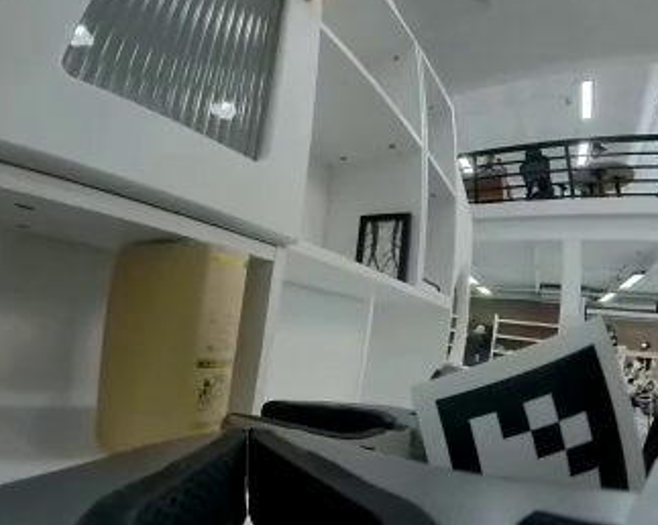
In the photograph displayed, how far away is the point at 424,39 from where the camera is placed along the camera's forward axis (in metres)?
4.330

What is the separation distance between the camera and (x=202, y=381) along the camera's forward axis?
0.638 feet

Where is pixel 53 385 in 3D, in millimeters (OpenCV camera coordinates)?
(-342, 160, 271)

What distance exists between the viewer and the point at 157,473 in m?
0.061

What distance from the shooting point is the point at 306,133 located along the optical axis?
317mm

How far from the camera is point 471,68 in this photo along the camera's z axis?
468.5cm

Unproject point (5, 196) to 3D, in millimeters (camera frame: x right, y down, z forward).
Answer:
(-203, -48, 126)

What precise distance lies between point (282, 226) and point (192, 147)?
110 millimetres

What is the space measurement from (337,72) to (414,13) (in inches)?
196.13

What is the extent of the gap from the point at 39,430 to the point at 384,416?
13.99 inches

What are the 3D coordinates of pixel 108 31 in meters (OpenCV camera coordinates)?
(-0.143, -0.171, 0.152)

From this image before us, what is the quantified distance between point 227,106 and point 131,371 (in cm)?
24.4

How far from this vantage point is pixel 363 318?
94.0 centimetres

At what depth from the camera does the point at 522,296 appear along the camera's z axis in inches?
197.91

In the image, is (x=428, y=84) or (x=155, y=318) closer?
(x=155, y=318)

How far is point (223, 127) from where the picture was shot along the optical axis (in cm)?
23.5

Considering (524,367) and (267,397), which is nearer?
(524,367)

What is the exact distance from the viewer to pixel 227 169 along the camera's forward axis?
232 mm

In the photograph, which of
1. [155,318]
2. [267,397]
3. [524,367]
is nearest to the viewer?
[524,367]

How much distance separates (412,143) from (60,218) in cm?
65.1

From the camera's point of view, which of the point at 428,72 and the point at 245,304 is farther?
the point at 428,72

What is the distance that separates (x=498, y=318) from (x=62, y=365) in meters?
6.130

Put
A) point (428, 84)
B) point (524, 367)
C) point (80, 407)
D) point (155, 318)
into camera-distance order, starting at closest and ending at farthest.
point (524, 367) < point (155, 318) < point (80, 407) < point (428, 84)
